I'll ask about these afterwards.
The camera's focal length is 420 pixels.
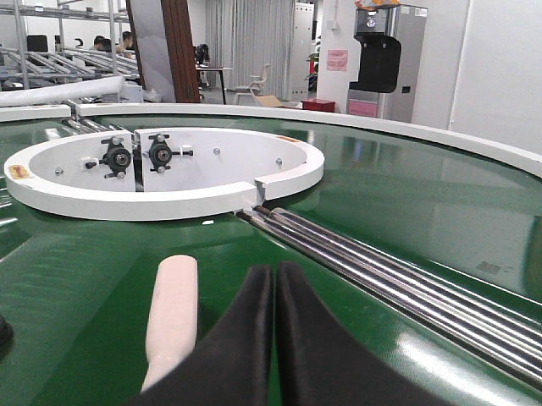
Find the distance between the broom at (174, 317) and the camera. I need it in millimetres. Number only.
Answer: 322
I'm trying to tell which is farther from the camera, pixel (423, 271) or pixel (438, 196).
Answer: pixel (438, 196)
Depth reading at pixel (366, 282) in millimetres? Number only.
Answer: 494
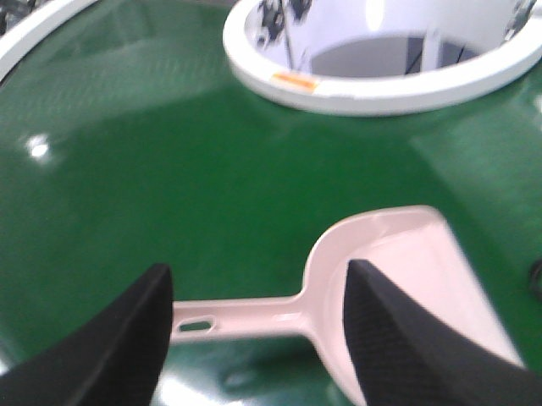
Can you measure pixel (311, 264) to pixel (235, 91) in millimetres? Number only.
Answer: 409
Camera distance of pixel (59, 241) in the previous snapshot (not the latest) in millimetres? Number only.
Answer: 562
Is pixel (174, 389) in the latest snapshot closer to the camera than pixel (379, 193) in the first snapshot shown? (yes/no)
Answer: yes
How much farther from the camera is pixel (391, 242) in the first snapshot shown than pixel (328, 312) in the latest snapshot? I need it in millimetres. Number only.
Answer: 208
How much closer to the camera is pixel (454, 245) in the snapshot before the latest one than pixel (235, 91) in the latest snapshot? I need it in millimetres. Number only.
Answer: 101
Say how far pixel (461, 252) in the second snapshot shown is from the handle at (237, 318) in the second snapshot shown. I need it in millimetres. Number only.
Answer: 244
